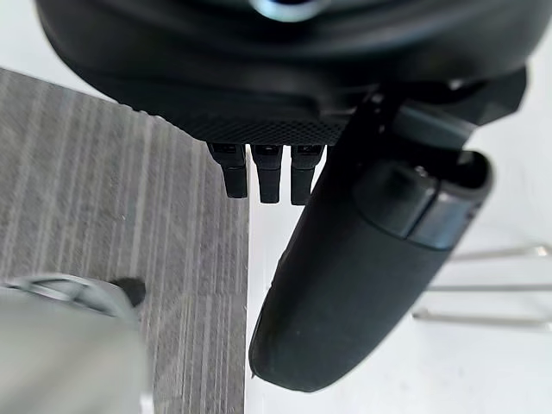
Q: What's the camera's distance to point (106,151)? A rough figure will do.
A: 56 cm.
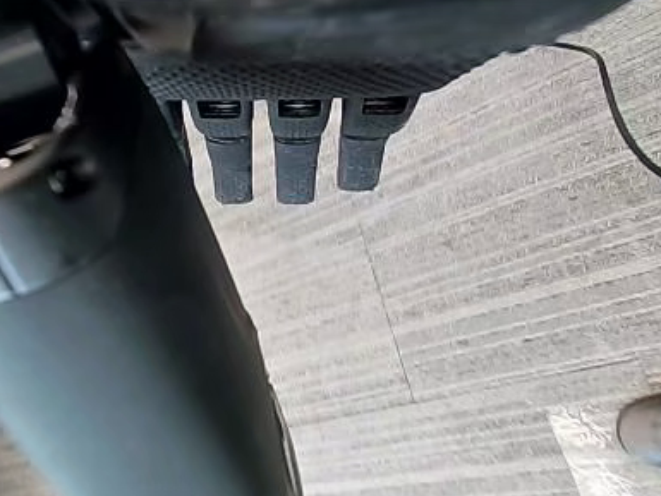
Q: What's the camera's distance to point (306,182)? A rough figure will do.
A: 18 cm.
